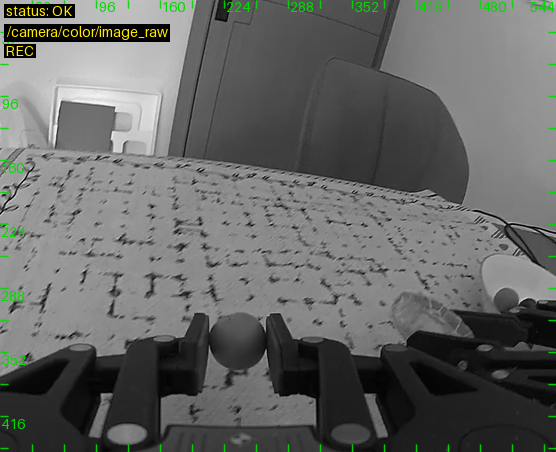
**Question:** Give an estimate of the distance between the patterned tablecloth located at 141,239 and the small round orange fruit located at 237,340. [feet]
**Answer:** 0.6 ft

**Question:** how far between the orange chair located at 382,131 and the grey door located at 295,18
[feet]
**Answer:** 3.1 ft

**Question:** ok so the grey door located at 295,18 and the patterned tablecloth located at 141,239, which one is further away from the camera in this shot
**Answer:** the grey door

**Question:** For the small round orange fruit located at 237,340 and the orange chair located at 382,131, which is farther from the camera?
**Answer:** the orange chair

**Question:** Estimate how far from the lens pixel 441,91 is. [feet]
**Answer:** 4.2 ft

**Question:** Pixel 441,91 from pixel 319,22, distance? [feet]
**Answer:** 2.0 ft

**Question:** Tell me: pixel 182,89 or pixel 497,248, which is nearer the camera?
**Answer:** pixel 497,248

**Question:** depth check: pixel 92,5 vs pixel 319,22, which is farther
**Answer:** pixel 319,22

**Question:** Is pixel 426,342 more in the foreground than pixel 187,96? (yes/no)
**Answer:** yes

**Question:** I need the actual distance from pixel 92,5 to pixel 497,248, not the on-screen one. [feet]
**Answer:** 5.1 ft

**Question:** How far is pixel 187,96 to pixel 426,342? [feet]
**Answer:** 5.0 ft

